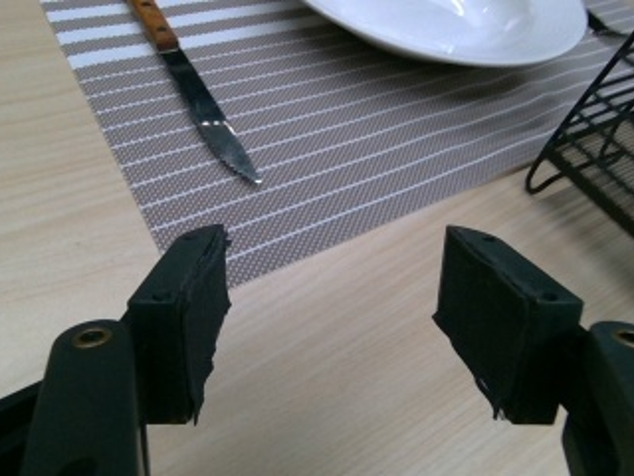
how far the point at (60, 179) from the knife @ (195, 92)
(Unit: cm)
They're about 8.1 centimetres apart.

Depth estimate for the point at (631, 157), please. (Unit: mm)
230 millimetres, roughly.

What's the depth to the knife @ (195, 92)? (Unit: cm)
The knife @ (195, 92) sits about 22.2 centimetres away.

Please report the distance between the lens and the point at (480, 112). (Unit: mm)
Close to 260 millimetres.

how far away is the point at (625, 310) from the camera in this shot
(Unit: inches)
Depth: 7.6 inches.

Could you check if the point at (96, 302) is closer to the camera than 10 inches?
Yep.

